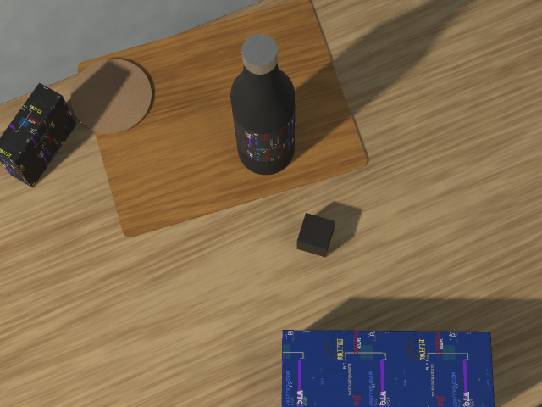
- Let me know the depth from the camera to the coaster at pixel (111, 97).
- 115.8 centimetres
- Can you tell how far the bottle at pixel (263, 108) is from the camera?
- 98.4 centimetres
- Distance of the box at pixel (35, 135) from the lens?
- 107.4 centimetres
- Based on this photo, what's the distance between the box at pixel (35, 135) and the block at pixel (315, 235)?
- 29.3 centimetres
